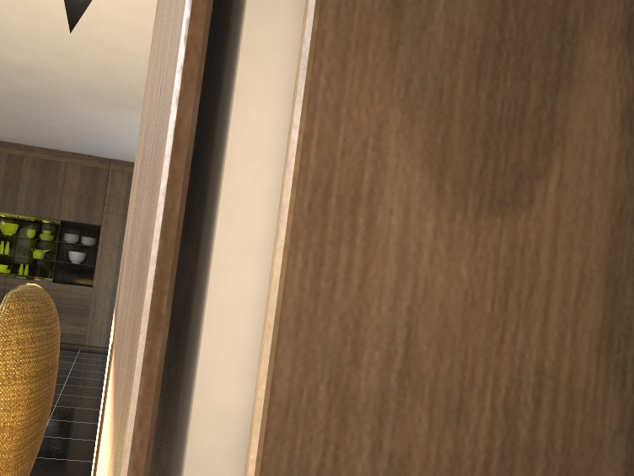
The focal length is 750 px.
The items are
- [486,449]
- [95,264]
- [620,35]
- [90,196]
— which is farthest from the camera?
[95,264]

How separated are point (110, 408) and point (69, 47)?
197 inches

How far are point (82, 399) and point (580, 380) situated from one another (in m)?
6.48

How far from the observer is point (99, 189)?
10.4m

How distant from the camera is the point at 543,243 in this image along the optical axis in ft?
1.38

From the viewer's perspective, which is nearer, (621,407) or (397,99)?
(397,99)

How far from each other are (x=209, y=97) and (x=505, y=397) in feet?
0.95

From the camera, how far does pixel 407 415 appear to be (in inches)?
15.5

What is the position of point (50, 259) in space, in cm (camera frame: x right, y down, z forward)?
(-383, 31, 1057)

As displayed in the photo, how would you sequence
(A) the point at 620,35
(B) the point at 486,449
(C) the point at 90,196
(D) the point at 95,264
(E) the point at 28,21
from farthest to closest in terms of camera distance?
(D) the point at 95,264
(C) the point at 90,196
(E) the point at 28,21
(A) the point at 620,35
(B) the point at 486,449

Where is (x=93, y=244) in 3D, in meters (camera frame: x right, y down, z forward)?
(-3.28, 0.09, 10.83)

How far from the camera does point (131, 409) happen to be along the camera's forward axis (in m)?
0.37

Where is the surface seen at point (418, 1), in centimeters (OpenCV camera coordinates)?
(5, -13, 41)

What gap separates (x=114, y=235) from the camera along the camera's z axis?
1042 cm

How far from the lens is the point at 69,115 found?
7.76 m

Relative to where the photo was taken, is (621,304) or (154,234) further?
(621,304)

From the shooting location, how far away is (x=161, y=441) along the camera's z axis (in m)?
0.53

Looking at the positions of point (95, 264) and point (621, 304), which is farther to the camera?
point (95, 264)

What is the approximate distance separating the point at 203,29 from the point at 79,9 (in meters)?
5.57

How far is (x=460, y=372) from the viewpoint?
0.40 meters

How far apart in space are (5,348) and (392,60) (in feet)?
4.07

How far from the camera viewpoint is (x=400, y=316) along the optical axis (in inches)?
15.6

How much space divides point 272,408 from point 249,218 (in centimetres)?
10
